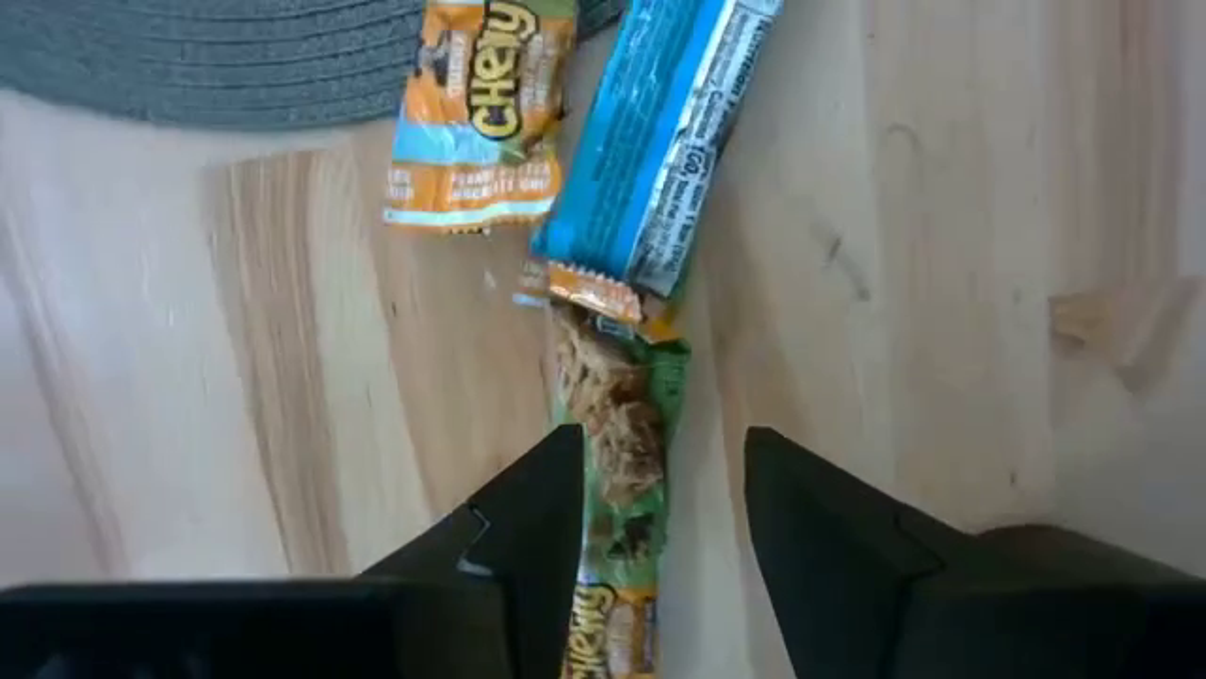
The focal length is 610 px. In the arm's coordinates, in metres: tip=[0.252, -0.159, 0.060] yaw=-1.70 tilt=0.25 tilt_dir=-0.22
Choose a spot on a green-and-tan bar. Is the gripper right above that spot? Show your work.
Green-and-tan bar: at (617, 453)
Going straight down, the gripper lands at: (644, 402)
Error right in the picture ≈ -0.007 m
Error up in the picture ≈ -0.013 m
Picture right, in the arm's axes = (cos(yaw), sin(yaw)) = (cos(-1.70), sin(-1.70)) = (-0.129, -0.992)
Picture up, in the arm's axes = (-sin(yaw), cos(yaw)) = (0.992, -0.129)
Move = error right * picture right + error up * picture up = -0.007 * (-0.129, -0.992) + (-0.013) * (0.992, -0.129) = (-0.012, 0.009) m
Goal = tip + move = (0.252, -0.159) + (-0.012, 0.009) = (0.240, -0.150) m
Distance to move = sqrt((-0.012)^2 + 0.009^2) = 0.015 m
Lined up (within 0.02 m)? 0.015 < 0.02, so yes
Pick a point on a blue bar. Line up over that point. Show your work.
Blue bar: at (649, 140)
Going straight down, the gripper lands at: (644, 402)
Error right in the picture ≈ 0.001 m
Error up in the picture ≈ 0.064 m
Picture right, in the arm's axes = (cos(yaw), sin(yaw)) = (cos(-1.70), sin(-1.70)) = (-0.129, -0.992)
Picture up, in the arm's axes = (-sin(yaw), cos(yaw)) = (0.992, -0.129)
Move = error right * picture right + error up * picture up = 0.001 * (-0.129, -0.992) + 0.064 * (0.992, -0.129) = (0.063, -0.009) m
Goal = tip + move = (0.252, -0.159) + (0.063, -0.009) = (0.315, -0.168) m
Distance to move = sqrt(0.063^2 + (-0.009)^2) = 0.064 m
Lined up to begin with (within 0.02 m)? 0.064 >= 0.02, so no
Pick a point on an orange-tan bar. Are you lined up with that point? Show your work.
Orange-tan bar: at (472, 104)
Going straight down, the gripper lands at: (644, 402)
Error right in the picture ≈ -0.039 m
Error up in the picture ≈ 0.070 m
Picture right, in the arm's axes = (cos(yaw), sin(yaw)) = (cos(-1.70), sin(-1.70)) = (-0.129, -0.992)
Picture up, in the arm's axes = (-sin(yaw), cos(yaw)) = (0.992, -0.129)
Move = error right * picture right + error up * picture up = -0.039 * (-0.129, -0.992) + 0.070 * (0.992, -0.129) = (0.074, 0.030) m
Goal = tip + move = (0.252, -0.159) + (0.074, 0.030) = (0.326, -0.129) m
Distance to move = sqrt(0.074^2 + 0.030^2) = 0.080 m
Lined up (within 0.02 m)? 0.080 >= 0.02, so no
